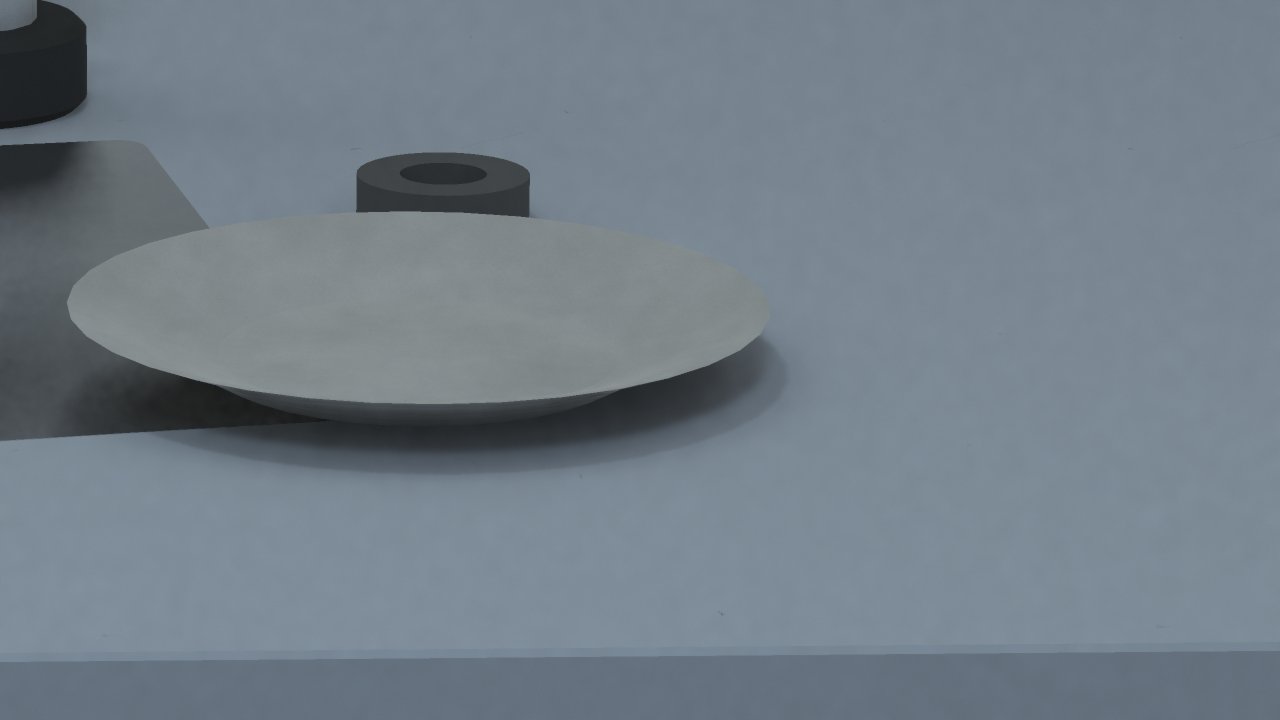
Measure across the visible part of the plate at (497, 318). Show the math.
Physical size ≈ 22.9 cm
Edge pixels: (71, 318), (768, 318)
Size in pixels = 768 − 71 = 697 px
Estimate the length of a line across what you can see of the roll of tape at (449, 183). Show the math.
Physical size ≈ 6.3 cm
Edge pixels: (356, 181), (529, 186)
Size in pixels = √((529 − 356)² + (186 − 181)²) = 173 px
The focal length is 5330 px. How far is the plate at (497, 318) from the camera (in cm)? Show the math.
Distance from the camera = focal length × physical size / size in pixels = 5330 × 22.9 / 697 = 175.1 cm
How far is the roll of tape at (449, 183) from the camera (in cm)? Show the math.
Distance from the camera = focal length × physical size / size in pixels = 5330 × 6.3 / 173 = 194.1 cm
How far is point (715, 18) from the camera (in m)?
2.292
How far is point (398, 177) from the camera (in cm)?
194.3
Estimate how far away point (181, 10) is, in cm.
228.4
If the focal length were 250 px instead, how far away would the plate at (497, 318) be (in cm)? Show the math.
Distance from the camera = focal length × physical size / size in pixels = 250 × 22.9 / 697 = 8.2 cm
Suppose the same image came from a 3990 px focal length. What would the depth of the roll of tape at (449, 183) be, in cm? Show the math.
Distance from the camera = focal length × physical size / size in pixels = 3990 × 6.3 / 173 = 145.3 cm
